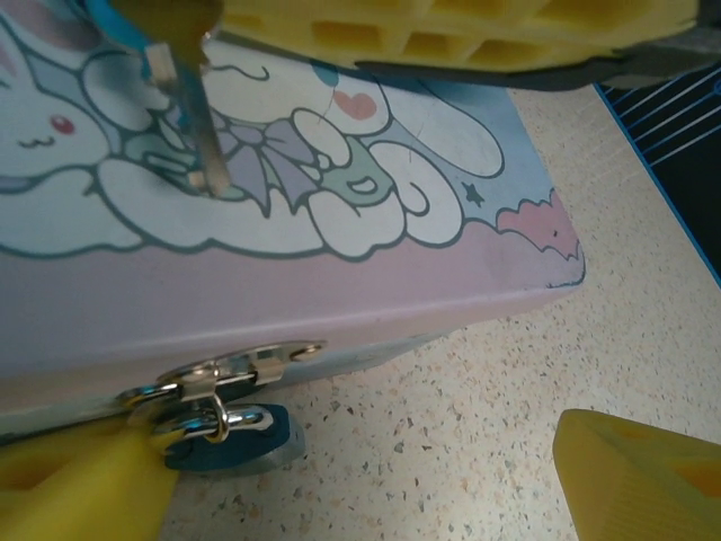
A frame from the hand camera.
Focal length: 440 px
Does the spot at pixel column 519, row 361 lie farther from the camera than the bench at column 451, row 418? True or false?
true

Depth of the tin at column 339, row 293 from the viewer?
roughly 0.055m

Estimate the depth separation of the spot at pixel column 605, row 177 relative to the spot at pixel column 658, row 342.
roughly 0.090m

